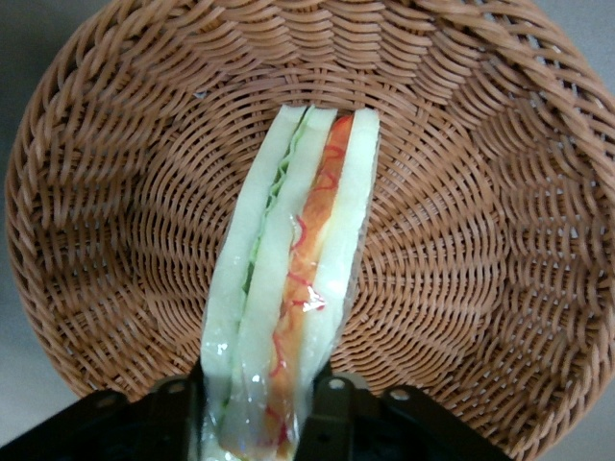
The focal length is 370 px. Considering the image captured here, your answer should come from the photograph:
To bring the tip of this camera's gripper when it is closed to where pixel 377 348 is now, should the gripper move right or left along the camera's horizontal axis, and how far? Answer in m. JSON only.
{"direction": "right", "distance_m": 0.053}

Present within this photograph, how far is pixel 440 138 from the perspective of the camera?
17.9 centimetres

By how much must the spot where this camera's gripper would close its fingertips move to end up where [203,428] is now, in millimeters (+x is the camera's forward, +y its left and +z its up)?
(-42, 23, -11)

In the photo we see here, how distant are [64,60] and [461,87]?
16.1 cm

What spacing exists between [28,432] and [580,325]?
0.209m

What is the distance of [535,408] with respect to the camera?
0.187m

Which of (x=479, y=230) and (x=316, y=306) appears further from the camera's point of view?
(x=479, y=230)

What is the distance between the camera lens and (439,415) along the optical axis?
4.00 inches

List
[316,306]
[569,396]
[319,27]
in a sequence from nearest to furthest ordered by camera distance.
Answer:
[316,306], [319,27], [569,396]

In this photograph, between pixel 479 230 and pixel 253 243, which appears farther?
pixel 479 230

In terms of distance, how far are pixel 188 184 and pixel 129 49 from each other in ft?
0.244

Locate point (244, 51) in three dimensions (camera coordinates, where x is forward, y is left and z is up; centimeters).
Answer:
(16.7, 3.0, 8.3)

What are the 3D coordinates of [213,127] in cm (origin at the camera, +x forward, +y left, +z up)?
(19.2, 5.0, 5.6)

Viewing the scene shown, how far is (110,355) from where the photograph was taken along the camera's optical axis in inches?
8.74

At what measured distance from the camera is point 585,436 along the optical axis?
255 mm

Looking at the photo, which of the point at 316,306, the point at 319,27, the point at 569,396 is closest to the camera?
the point at 316,306

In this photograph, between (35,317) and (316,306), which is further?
(35,317)

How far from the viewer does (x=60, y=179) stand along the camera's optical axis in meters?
0.175

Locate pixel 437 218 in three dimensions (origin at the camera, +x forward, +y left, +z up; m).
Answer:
(0.193, -0.066, 0.009)

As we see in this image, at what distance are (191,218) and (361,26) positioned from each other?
131 mm

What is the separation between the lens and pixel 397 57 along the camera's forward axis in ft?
0.517

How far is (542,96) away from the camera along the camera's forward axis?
0.445ft

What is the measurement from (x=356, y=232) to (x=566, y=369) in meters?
0.131

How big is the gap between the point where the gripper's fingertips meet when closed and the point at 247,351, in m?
0.047

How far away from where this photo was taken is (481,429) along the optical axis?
205mm

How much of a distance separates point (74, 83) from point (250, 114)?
2.99 inches

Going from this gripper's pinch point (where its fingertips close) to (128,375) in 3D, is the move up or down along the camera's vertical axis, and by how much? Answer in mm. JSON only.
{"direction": "down", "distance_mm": 33}
